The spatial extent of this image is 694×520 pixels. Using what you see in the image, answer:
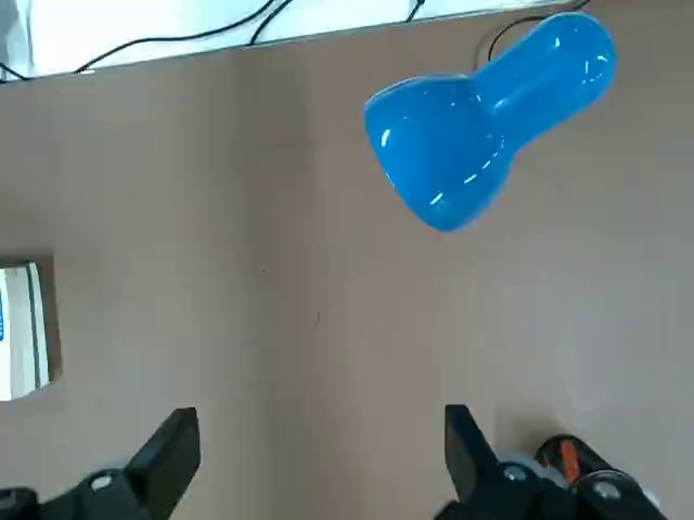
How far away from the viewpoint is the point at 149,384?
57.2cm

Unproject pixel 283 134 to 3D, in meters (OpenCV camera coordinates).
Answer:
(-0.086, -0.169, 0.558)

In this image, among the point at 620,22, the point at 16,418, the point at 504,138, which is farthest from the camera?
the point at 16,418

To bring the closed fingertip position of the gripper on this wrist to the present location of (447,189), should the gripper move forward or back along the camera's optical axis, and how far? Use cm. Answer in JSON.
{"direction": "forward", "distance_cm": 9.2}

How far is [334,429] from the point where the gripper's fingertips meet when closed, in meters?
0.446

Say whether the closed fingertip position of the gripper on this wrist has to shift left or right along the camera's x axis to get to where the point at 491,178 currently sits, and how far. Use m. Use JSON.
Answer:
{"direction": "right", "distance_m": 0.096}

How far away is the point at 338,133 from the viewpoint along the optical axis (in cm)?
55.6

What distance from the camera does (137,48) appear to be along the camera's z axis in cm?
56.4

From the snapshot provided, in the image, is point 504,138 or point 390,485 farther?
point 390,485

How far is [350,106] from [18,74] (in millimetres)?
455

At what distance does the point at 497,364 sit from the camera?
55.8cm

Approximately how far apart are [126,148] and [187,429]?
0.542m

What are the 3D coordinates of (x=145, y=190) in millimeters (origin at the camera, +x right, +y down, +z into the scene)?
(-274, -97, 565)

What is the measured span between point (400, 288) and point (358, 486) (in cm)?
27.6

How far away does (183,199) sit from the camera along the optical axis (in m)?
0.564

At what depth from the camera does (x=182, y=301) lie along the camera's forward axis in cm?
56.8

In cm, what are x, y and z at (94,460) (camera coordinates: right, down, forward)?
(-35.2, 27.6, 57.7)

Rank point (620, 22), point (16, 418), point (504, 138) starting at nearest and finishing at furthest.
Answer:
point (504, 138) < point (620, 22) < point (16, 418)

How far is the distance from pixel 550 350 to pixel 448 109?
0.432m

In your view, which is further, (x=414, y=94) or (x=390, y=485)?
(x=390, y=485)

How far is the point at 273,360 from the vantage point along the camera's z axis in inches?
22.30

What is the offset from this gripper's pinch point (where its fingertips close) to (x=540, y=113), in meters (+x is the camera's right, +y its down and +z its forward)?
(0.116, -0.138, 0.079)

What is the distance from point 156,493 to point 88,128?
1.963 feet

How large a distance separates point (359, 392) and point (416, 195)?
0.385 meters

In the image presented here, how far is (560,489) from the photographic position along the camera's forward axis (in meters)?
0.097

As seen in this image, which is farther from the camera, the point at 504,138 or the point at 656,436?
the point at 656,436

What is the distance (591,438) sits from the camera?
557 millimetres
